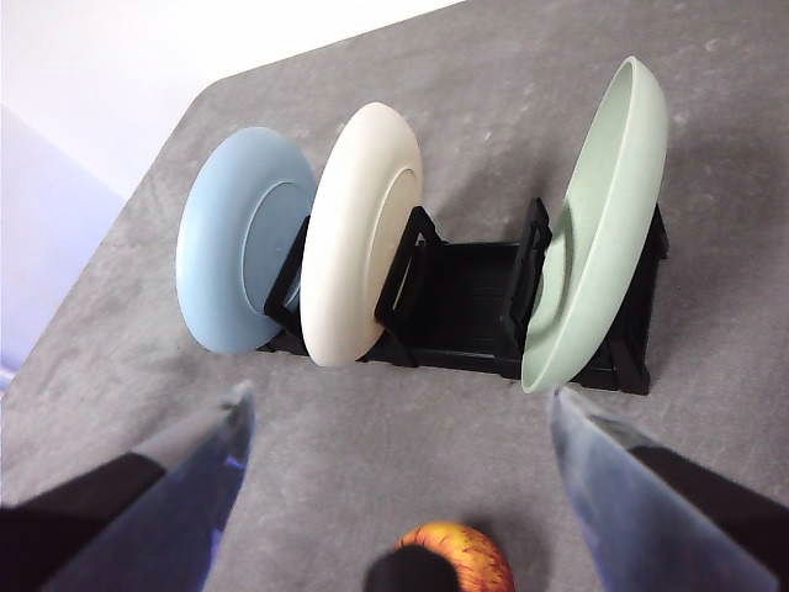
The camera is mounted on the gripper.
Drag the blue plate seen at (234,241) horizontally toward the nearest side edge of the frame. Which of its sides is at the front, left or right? Left
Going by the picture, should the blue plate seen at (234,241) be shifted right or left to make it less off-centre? Right
